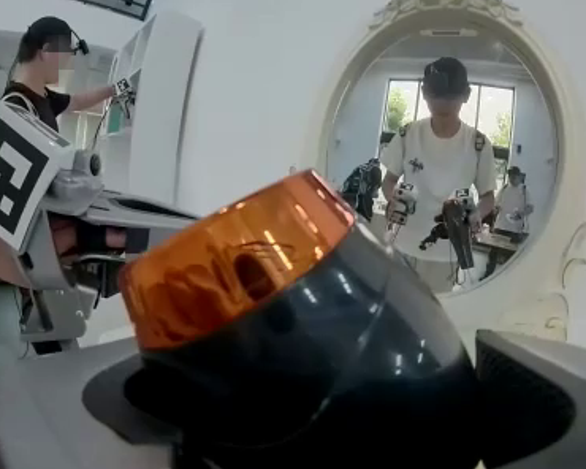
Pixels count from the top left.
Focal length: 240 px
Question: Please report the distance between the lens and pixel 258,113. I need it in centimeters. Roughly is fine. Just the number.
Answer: 73

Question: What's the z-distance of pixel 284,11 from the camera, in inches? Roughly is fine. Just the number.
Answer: 22

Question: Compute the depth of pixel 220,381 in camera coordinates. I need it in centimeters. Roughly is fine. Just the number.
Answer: 8

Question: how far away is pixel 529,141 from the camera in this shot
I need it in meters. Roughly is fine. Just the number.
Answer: 0.26

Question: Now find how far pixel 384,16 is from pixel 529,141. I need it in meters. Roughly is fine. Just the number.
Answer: 0.38

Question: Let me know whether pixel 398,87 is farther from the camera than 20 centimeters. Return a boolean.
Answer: True

